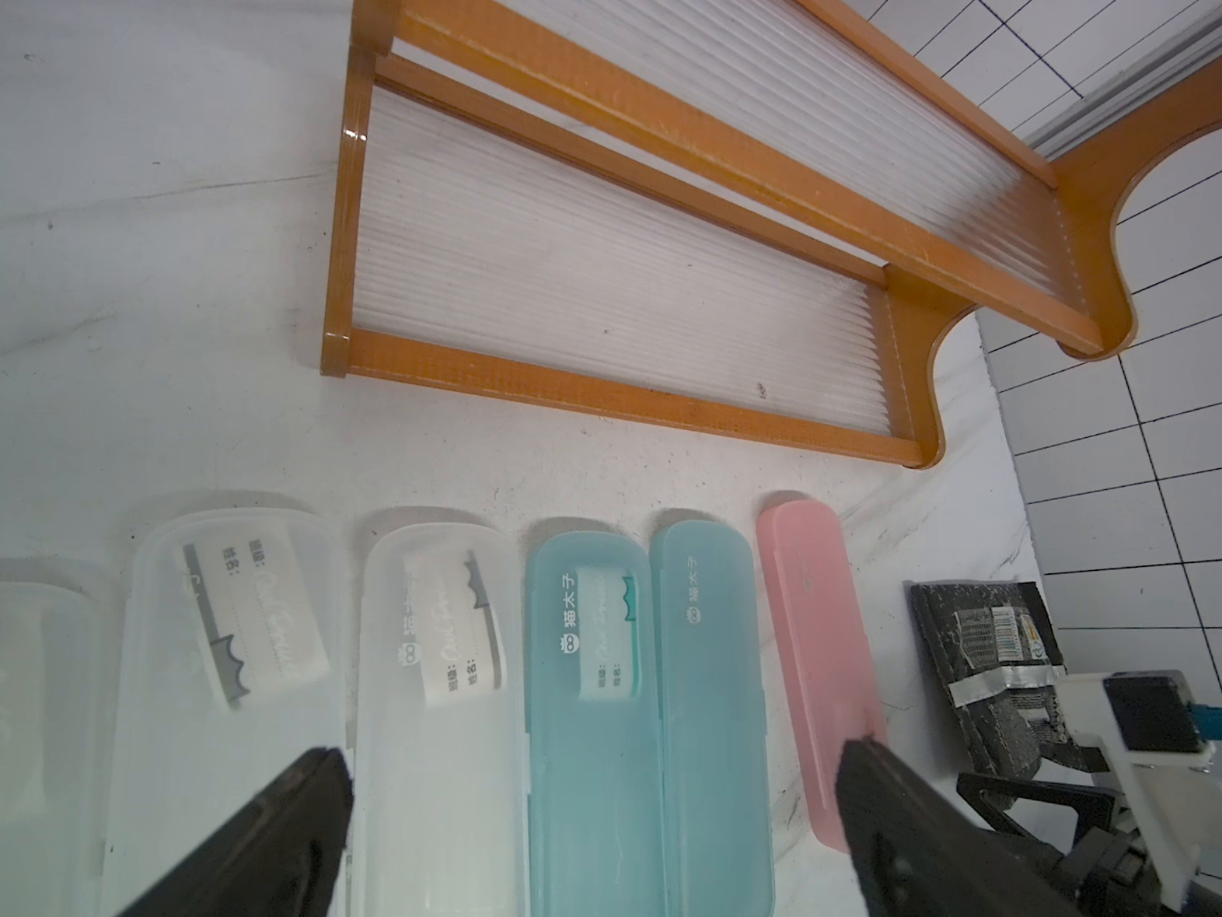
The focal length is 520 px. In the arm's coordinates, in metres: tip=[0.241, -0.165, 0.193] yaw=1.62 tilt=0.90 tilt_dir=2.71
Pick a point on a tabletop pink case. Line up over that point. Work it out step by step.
Tabletop pink case: pixel (798, 530)
Going straight down, the gripper lands at: (379, 689)
Error right in the image: about 0.289 m
Error up in the image: about 0.093 m
Image right, in the arm's axes = (cos(yaw), sin(yaw)) = (cos(1.62), sin(1.62)) = (-0.049, 0.999)
Image up, in the arm's axes = (-sin(yaw), cos(yaw)) = (-0.999, -0.049)
Move = error right * image right + error up * image up = 0.289 * (-0.049, 0.999) + 0.093 * (-0.999, -0.049) = (-0.107, 0.284) m
Target = tip + move = (0.241, -0.165) + (-0.107, 0.284) = (0.134, 0.119) m
Distance to move = sqrt((-0.107)^2 + 0.284^2) = 0.303 m
Lined up to begin with (within 0.02 m)? 0.303 >= 0.02, so no
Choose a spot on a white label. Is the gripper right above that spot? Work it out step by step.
White label: pixel (260, 624)
Going straight down, the gripper lands at: (379, 689)
Error right in the image: about -0.053 m
Error up in the image: about 0.027 m
Image right, in the arm's axes = (cos(yaw), sin(yaw)) = (cos(1.62), sin(1.62)) = (-0.049, 0.999)
Image up, in the arm's axes = (-sin(yaw), cos(yaw)) = (-0.999, -0.049)
Move = error right * image right + error up * image up = -0.053 * (-0.049, 0.999) + 0.027 * (-0.999, -0.049) = (-0.024, -0.054) m
Target = tip + move = (0.241, -0.165) + (-0.024, -0.054) = (0.217, -0.219) m
Distance to move = sqrt((-0.024)^2 + (-0.054)^2) = 0.059 m
Lined up (within 0.02 m)? 0.059 >= 0.02, so no
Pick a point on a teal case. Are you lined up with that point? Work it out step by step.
Teal case: pixel (716, 795)
Going straight down, the gripper lands at: (379, 689)
Error right in the image: about 0.188 m
Error up in the image: about -0.060 m
Image right, in the arm's axes = (cos(yaw), sin(yaw)) = (cos(1.62), sin(1.62)) = (-0.049, 0.999)
Image up, in the arm's axes = (-sin(yaw), cos(yaw)) = (-0.999, -0.049)
Move = error right * image right + error up * image up = 0.188 * (-0.049, 0.999) + (-0.060) * (-0.999, -0.049) = (0.051, 0.191) m
Target = tip + move = (0.241, -0.165) + (0.051, 0.191) = (0.292, 0.026) m
Distance to move = sqrt(0.051^2 + 0.191^2) = 0.198 m
Lined up (within 0.02 m)? 0.198 >= 0.02, so no
